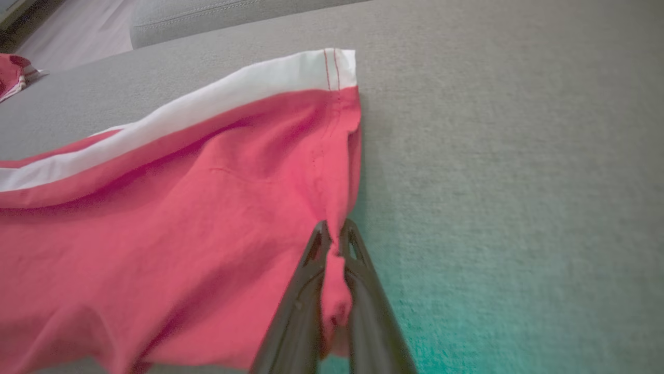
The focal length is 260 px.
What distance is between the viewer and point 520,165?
123 mm

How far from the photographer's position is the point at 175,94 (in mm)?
203

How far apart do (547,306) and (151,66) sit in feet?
1.136

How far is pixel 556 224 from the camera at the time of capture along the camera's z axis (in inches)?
4.27

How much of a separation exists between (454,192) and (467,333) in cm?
6.1

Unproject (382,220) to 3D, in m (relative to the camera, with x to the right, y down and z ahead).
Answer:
(0.024, 0.006, 0.122)

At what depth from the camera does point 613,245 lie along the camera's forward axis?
101mm

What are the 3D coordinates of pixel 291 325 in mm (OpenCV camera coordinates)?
(-10, 29, 62)

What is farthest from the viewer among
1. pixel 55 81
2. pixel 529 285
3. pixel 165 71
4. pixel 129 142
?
pixel 55 81

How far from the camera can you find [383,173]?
0.133 metres

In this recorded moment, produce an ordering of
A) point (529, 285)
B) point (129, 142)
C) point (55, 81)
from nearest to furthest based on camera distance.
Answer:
point (529, 285) → point (129, 142) → point (55, 81)

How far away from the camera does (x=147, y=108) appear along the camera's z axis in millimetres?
201

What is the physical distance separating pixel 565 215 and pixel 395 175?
77 millimetres

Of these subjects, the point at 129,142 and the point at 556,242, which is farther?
the point at 129,142

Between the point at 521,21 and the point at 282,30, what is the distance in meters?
0.189

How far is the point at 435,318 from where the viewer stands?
0.334 ft

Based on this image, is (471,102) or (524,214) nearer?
(524,214)

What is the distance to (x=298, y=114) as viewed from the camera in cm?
13.8

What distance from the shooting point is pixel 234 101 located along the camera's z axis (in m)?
0.133

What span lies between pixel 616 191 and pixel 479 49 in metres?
0.117

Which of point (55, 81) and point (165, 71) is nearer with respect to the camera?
point (165, 71)

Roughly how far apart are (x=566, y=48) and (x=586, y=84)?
0.036 metres

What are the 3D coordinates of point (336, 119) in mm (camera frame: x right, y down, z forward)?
(2, -46, 134)
